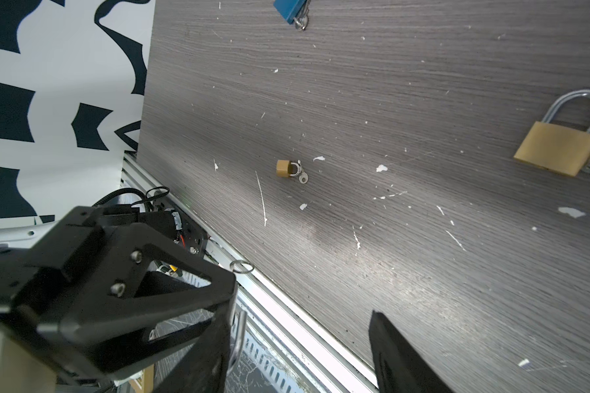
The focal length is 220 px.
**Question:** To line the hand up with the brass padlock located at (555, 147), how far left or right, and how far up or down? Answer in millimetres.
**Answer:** Right 179 millimetres; up 48 millimetres.

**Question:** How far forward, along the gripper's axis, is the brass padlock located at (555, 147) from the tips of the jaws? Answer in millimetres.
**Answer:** 89 millimetres.

